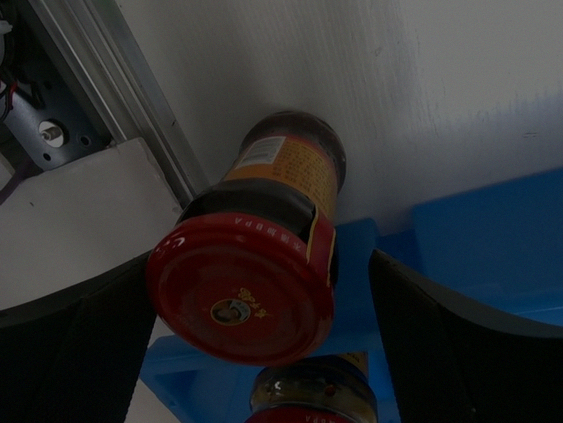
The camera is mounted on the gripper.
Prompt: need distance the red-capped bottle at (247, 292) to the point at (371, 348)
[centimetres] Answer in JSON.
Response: {"result_cm": 6.9}

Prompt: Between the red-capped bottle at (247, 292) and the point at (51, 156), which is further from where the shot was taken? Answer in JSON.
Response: {"result": "point at (51, 156)"}

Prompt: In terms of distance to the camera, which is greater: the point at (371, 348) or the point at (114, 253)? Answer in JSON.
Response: {"result": "point at (114, 253)"}

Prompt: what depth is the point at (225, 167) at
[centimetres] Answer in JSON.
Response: {"result_cm": 24.6}

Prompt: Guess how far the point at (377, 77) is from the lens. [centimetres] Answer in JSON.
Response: {"result_cm": 19.4}

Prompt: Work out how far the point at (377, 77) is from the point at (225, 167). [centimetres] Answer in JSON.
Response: {"result_cm": 11.7}

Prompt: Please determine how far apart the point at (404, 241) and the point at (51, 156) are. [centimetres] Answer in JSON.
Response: {"result_cm": 26.4}

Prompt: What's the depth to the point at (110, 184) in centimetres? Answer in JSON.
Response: {"result_cm": 26.7}

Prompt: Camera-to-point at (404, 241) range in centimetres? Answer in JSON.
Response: {"result_cm": 22.4}

